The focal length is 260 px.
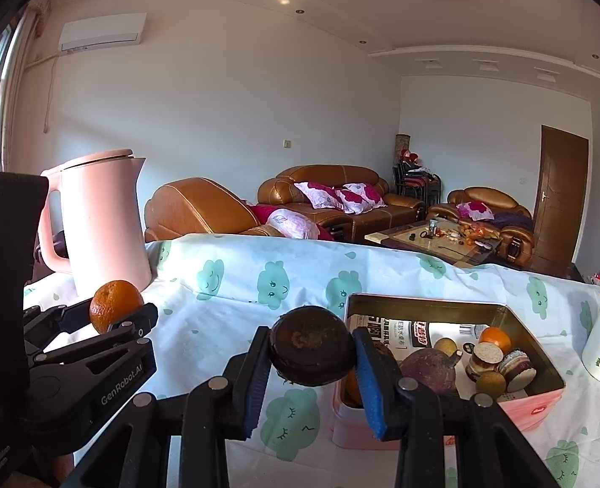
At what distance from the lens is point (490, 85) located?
278.5 cm

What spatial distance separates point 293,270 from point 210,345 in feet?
0.460

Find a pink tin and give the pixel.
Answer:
(531,411)

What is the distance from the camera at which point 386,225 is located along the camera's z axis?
274.5 cm

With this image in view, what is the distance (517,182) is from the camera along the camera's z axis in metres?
2.893

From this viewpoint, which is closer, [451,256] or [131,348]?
[131,348]

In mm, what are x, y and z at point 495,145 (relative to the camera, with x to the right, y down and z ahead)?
(3052, -1666, 3042)

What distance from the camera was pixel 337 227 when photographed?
7.296 feet

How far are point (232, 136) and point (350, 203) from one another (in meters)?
1.406

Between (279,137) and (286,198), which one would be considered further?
(279,137)

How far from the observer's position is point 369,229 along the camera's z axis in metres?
2.526

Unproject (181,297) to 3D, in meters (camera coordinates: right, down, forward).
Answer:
(-0.166, 0.072, 0.330)

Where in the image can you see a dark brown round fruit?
(311, 351)

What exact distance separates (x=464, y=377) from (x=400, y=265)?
16.1 cm

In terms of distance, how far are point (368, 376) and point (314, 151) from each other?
3.289m

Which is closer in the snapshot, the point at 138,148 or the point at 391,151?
the point at 138,148

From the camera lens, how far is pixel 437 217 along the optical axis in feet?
10.097

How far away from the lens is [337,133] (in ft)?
10.807

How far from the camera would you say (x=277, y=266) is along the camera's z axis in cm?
33.5
